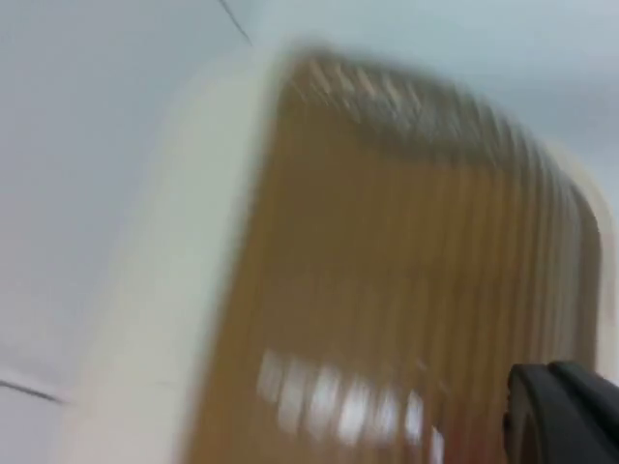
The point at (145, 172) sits 0.563 m from the camera.
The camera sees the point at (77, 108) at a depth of 0.479 m.
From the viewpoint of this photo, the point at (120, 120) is 0.522 m away.
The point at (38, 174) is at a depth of 0.456 m.
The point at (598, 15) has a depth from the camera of 0.473 m.
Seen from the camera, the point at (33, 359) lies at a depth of 0.479 m.
